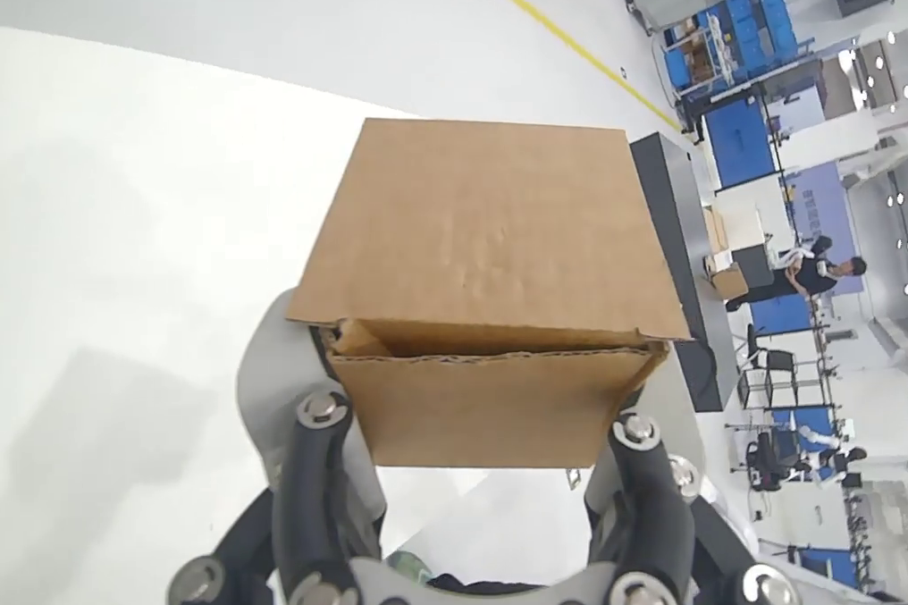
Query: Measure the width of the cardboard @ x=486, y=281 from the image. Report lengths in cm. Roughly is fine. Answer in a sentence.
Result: To fit around the cardboard @ x=486, y=281, the fingers should spread 8 centimeters.
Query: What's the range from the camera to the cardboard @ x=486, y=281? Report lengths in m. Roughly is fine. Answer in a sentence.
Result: The estimated depth of the cardboard @ x=486, y=281 from the camera is 0.09 meters.
